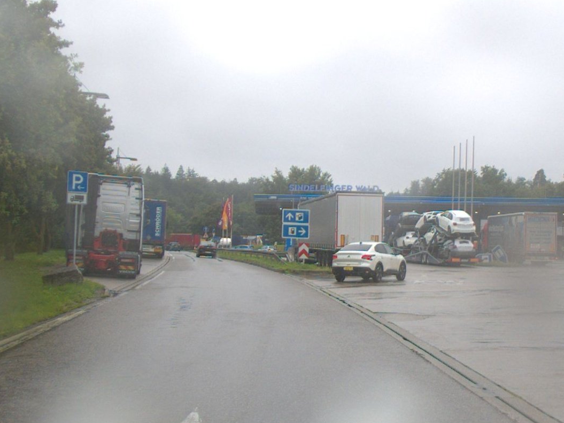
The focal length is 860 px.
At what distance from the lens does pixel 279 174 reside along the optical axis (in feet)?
156

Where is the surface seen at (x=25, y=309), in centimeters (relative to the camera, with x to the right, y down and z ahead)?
(-514, 189, 1794)

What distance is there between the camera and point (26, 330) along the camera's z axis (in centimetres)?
1481

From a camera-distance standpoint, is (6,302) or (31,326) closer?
(31,326)

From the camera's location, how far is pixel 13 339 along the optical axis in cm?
1378

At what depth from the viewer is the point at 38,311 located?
1766 cm

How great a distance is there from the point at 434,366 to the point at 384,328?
4.95 metres

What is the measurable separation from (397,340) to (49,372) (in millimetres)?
5702

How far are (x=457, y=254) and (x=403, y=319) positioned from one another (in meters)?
40.5

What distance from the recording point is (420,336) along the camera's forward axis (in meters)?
14.7

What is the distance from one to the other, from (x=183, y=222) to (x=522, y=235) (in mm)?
25835

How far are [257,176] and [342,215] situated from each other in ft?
18.3

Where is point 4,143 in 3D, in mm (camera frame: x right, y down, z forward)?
(-5894, -1367, 19120)

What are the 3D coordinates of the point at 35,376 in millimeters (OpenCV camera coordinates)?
(-2777, 1779, 10024)

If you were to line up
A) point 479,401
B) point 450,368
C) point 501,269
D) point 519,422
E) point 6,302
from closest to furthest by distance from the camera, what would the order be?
point 519,422
point 479,401
point 450,368
point 6,302
point 501,269

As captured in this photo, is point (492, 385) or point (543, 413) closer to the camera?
point (543, 413)

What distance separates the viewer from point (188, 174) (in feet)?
207

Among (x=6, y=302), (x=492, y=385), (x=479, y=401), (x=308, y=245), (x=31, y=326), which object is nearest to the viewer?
(x=479, y=401)

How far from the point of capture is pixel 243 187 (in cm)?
4780

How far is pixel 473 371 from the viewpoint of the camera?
406 inches

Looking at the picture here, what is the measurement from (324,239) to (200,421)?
37.5 meters

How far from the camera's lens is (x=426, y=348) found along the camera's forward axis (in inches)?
503

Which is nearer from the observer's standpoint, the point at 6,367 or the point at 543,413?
the point at 543,413
